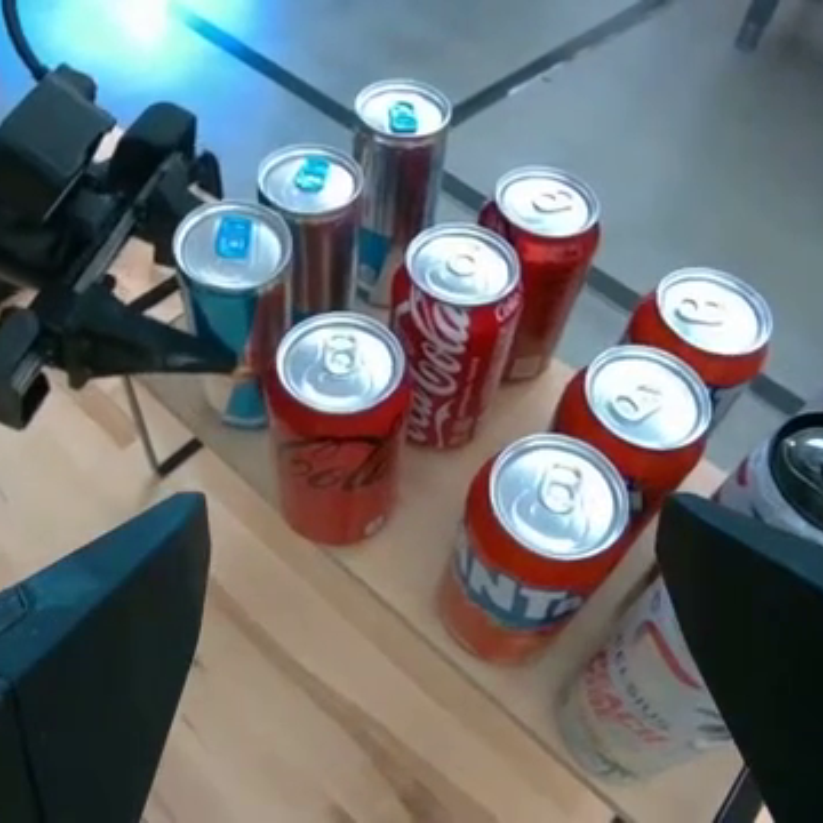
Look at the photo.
If someone named the wrong side of the slim blue-and-silver can at 232,238 for the red cola can at 540,213 from the camera's view, which side would the error say: right or left? -> left
If I'm looking into the lens and want the red cola can at 540,213 moved next to the slim blue-and-silver can at 232,238, do I move it to my left or right? -> right
